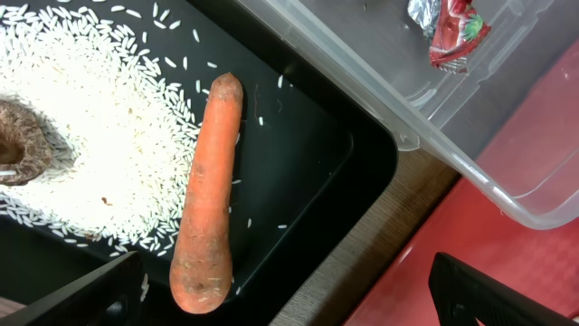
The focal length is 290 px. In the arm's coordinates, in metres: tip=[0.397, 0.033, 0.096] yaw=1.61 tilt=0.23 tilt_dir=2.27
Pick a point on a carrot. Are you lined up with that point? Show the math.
Carrot: pixel (200, 277)
Going straight down, the gripper lands at: (260, 166)
Error right in the image ≈ -0.040 m
Error up in the image ≈ -0.054 m
Image right, in the arm's axes = (cos(yaw), sin(yaw)) = (cos(1.61), sin(1.61)) = (-0.039, 0.999)
Image up, in the arm's axes = (-sin(yaw), cos(yaw)) = (-0.999, -0.039)
Move = error right * image right + error up * image up = -0.040 * (-0.039, 0.999) + (-0.054) * (-0.999, -0.039) = (0.056, -0.038) m
Goal = tip + move = (0.397, 0.033) + (0.056, -0.038) = (0.453, -0.005) m
Distance to move = sqrt(0.056^2 + (-0.038)^2) = 0.068 m
Lined up (within 0.02 m)? 0.068 >= 0.02, so no
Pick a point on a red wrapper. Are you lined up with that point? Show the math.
Red wrapper: pixel (463, 28)
Going straight down, the gripper lands at: (260, 166)
Error right in the image ≈ 0.108 m
Error up in the image ≈ 0.083 m
Image right, in the arm's axes = (cos(yaw), sin(yaw)) = (cos(1.61), sin(1.61)) = (-0.039, 0.999)
Image up, in the arm's axes = (-sin(yaw), cos(yaw)) = (-0.999, -0.039)
Move = error right * image right + error up * image up = 0.108 * (-0.039, 0.999) + 0.083 * (-0.999, -0.039) = (-0.087, 0.105) m
Goal = tip + move = (0.397, 0.033) + (-0.087, 0.105) = (0.310, 0.138) m
Distance to move = sqrt((-0.087)^2 + 0.105^2) = 0.136 m
Lined up (within 0.02 m)? 0.136 >= 0.02, so no
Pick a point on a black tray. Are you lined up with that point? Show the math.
Black tray: pixel (317, 158)
Going straight down, the gripper lands at: (260, 166)
Error right in the image ≈ 0.037 m
Error up in the image ≈ 0.004 m
Image right, in the arm's axes = (cos(yaw), sin(yaw)) = (cos(1.61), sin(1.61)) = (-0.039, 0.999)
Image up, in the arm's axes = (-sin(yaw), cos(yaw)) = (-0.999, -0.039)
Move = error right * image right + error up * image up = 0.037 * (-0.039, 0.999) + 0.004 * (-0.999, -0.039) = (-0.005, 0.037) m
Goal = tip + move = (0.397, 0.033) + (-0.005, 0.037) = (0.392, 0.070) m
Distance to move = sqrt((-0.005)^2 + 0.037^2) = 0.037 m
Lined up (within 0.02 m)? 0.037 >= 0.02, so no
